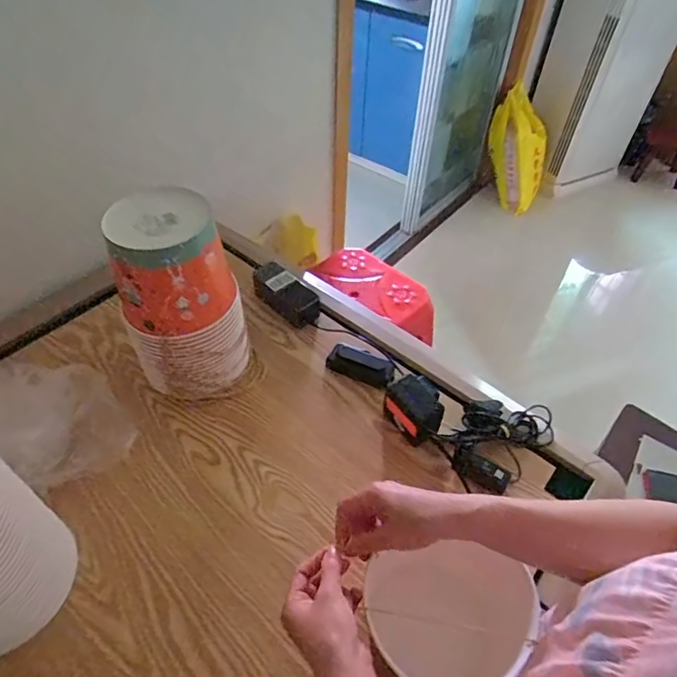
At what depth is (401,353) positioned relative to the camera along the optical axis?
2.671 feet

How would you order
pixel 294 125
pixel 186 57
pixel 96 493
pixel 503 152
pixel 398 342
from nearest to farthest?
pixel 96 493
pixel 398 342
pixel 186 57
pixel 294 125
pixel 503 152

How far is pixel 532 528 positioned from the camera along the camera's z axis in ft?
1.43

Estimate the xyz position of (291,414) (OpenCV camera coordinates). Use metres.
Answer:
(-0.069, 0.111, 0.733)

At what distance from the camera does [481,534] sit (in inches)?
17.63

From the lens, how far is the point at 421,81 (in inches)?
77.62

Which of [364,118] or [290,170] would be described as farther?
[364,118]

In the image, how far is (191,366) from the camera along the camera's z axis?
0.69m

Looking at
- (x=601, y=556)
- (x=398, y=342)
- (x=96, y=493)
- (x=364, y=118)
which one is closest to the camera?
(x=601, y=556)

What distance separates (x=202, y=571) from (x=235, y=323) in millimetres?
317

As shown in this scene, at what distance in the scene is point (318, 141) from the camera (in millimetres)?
1327

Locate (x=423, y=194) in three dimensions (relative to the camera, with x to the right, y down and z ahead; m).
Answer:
(0.351, -0.593, 2.062)

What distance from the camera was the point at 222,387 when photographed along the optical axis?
0.76 meters

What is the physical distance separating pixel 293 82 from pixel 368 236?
142.7cm

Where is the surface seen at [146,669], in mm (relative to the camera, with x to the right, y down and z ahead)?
(-196, 339, 513)

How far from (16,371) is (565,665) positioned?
0.71 metres

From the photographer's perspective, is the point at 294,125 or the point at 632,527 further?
the point at 294,125

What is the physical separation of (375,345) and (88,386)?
0.43m

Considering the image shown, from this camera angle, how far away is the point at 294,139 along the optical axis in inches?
50.88

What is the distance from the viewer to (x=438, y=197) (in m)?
2.09

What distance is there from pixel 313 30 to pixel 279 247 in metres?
0.49

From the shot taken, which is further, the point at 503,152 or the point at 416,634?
the point at 503,152

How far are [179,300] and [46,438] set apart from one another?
0.861 feet
